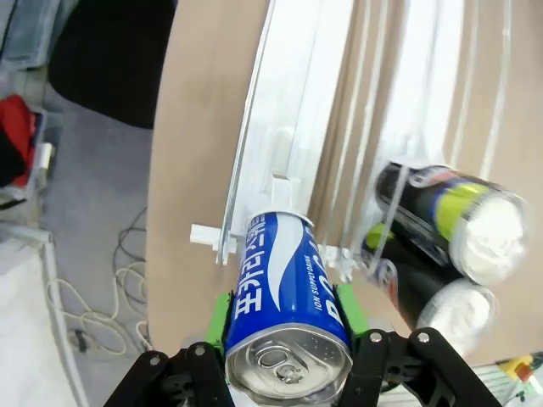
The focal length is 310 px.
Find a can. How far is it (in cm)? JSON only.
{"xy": [287, 339], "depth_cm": 10.0}
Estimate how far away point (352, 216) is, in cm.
27.9
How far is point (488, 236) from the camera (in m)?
0.137
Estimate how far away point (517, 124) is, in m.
0.261
